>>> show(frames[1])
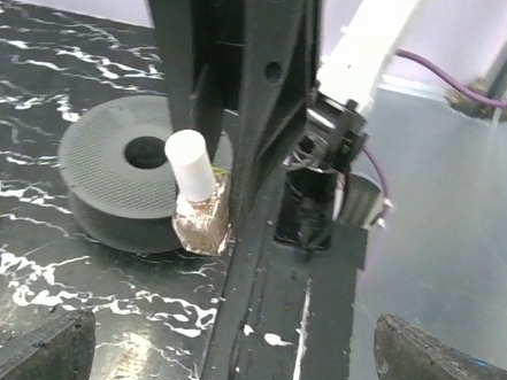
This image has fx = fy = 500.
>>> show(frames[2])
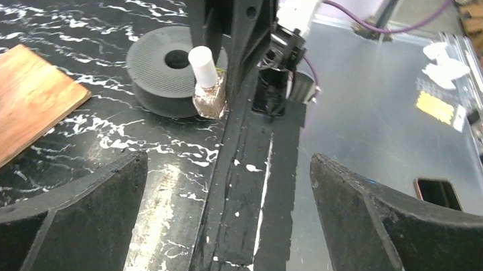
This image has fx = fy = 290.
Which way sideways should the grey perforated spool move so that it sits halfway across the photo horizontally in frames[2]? right
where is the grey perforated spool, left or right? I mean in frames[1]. left
